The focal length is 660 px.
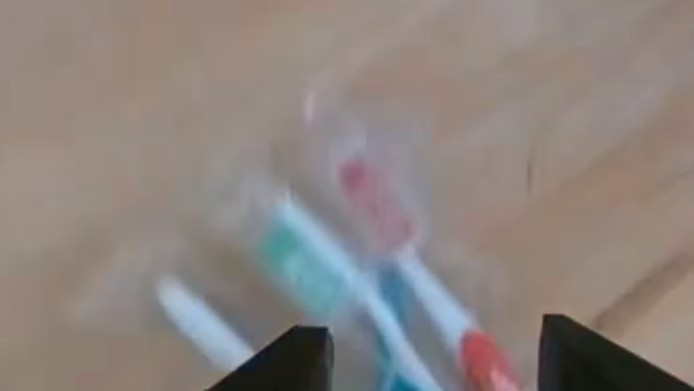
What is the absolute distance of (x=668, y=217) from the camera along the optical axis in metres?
0.244

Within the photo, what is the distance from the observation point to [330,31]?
0.211 metres

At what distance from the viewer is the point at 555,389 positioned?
9.4cm

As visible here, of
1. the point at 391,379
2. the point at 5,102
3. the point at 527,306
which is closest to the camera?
the point at 5,102

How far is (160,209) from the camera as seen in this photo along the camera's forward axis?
197 millimetres

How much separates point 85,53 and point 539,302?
16.8cm

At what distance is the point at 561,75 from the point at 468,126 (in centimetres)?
4.1

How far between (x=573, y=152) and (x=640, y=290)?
0.193 feet

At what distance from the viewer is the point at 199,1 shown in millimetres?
200

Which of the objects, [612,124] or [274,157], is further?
[612,124]

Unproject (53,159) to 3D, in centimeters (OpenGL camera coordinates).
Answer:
(-8.3, 1.0, -19.0)

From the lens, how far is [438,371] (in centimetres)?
21.3

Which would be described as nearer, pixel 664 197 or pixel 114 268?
pixel 114 268

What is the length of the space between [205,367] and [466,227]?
96 millimetres

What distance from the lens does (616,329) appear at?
0.238 m

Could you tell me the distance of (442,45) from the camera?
8.67 inches

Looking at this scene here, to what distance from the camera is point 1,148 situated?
186 millimetres

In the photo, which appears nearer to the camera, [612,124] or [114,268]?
[114,268]

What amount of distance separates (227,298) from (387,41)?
0.097m

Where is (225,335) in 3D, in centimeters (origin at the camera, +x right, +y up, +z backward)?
(-3.7, -4.3, -20.0)

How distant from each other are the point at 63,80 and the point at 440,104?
0.116 m

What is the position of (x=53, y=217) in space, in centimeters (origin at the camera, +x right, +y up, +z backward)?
(-8.3, -0.6, -18.9)

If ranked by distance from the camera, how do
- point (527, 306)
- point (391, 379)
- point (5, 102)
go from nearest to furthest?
point (5, 102), point (391, 379), point (527, 306)
